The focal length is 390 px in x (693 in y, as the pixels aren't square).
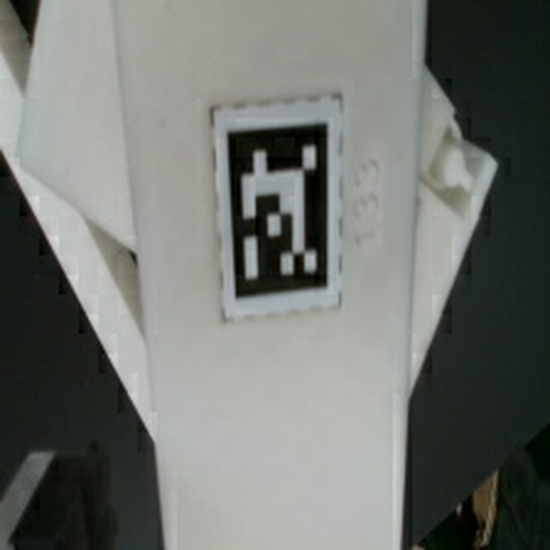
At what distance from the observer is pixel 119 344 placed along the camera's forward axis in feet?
0.748

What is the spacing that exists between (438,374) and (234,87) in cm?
25.3

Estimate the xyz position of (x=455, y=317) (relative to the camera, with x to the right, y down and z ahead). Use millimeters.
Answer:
(125, 19, 275)

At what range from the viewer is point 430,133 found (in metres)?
0.110

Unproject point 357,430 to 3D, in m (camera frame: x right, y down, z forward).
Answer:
(0.018, 0.021, 0.089)

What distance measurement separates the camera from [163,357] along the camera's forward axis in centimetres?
8.1

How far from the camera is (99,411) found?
26.3 cm

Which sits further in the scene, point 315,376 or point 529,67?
point 529,67

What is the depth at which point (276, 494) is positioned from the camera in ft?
0.297

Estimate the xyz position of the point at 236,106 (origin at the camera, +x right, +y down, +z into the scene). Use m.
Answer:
(-0.008, -0.017, 0.073)

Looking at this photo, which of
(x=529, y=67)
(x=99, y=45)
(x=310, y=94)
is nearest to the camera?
(x=310, y=94)

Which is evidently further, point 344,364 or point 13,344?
point 13,344

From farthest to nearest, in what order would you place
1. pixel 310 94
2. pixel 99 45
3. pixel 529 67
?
1. pixel 529 67
2. pixel 99 45
3. pixel 310 94

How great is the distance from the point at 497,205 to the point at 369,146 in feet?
0.739

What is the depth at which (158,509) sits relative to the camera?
0.284 m

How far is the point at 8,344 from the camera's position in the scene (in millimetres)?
247

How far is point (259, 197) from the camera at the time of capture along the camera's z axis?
77mm

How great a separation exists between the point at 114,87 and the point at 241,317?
5.0 centimetres

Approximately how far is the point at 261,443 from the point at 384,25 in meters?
0.055

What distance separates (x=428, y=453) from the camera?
297 mm

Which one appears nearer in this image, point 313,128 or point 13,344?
point 313,128

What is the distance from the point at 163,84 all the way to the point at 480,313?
0.265m

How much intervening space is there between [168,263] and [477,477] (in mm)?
305
